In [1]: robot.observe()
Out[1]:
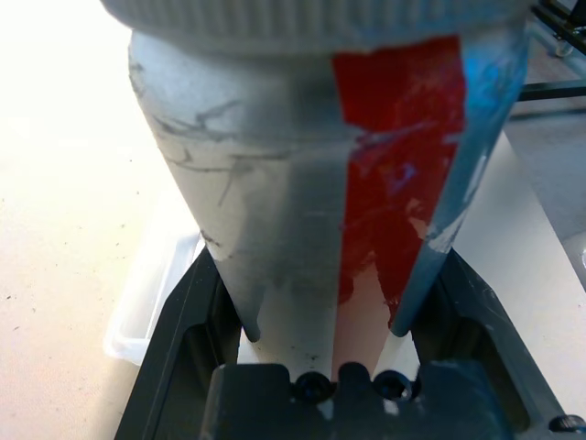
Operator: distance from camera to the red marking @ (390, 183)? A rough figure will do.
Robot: 0.05 meters.
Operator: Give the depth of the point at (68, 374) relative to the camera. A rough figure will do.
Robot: 0.19 meters.
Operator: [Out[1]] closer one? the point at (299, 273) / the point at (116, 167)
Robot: The point at (299, 273).
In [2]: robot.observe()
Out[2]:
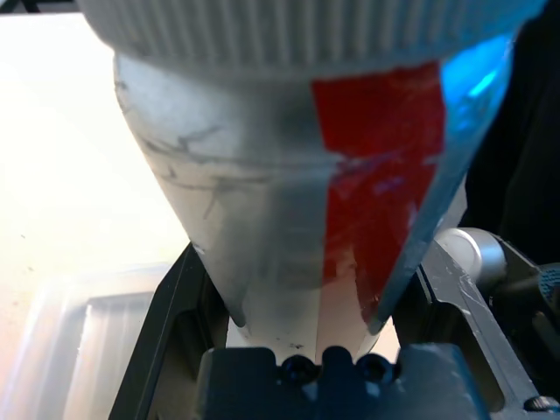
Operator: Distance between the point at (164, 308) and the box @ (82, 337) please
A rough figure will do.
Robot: 0.20 meters.
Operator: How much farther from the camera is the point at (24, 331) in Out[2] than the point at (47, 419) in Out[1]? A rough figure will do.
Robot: 0.06 meters.
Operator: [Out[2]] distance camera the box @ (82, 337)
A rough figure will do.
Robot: 0.24 meters.
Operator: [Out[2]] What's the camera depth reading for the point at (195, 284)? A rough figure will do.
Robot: 0.09 meters.
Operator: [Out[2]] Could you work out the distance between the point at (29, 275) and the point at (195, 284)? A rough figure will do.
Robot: 0.25 meters.
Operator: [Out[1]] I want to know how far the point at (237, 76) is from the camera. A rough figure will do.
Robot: 0.05 meters.
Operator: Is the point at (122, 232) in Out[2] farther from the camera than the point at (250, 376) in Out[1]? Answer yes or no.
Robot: Yes.
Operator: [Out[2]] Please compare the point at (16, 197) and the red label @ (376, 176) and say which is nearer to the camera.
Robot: The red label @ (376, 176).
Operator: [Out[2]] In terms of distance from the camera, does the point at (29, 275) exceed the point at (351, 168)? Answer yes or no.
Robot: Yes.
